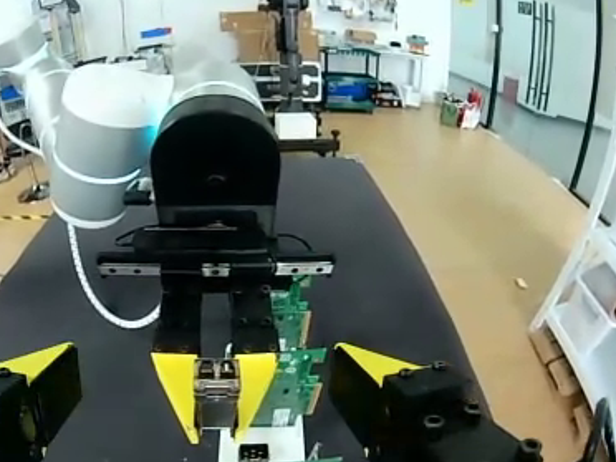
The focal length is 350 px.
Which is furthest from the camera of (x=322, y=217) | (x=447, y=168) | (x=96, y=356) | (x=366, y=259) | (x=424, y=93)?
(x=424, y=93)

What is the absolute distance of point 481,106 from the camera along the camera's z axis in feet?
12.34

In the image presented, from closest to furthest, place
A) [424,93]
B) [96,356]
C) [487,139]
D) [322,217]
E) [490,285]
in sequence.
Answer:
1. [96,356]
2. [322,217]
3. [490,285]
4. [487,139]
5. [424,93]

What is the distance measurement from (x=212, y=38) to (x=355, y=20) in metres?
1.61

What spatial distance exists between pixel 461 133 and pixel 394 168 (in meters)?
1.49

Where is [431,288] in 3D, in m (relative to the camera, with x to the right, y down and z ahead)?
(0.184, 0.082, 0.487)

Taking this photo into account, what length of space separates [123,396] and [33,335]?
17.0 centimetres

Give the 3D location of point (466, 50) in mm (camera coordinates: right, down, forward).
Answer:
(2174, -2218, 3740)

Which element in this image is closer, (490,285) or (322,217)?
(322,217)

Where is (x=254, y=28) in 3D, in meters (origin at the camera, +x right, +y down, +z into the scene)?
(-0.407, -1.905, 2.887)

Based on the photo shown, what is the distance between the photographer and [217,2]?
297.5 cm

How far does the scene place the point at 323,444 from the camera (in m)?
0.29

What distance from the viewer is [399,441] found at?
0.07 meters

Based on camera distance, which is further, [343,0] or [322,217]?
[343,0]

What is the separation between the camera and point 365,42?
352.7 centimetres

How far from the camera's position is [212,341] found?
386mm

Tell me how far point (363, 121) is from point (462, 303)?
2.44 meters

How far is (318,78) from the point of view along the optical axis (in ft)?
9.61

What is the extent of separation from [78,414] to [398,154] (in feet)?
9.27

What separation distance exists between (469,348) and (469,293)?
1.084 ft

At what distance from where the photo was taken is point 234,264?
0.18 meters

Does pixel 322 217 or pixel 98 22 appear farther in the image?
pixel 98 22

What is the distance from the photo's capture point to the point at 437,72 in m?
4.01
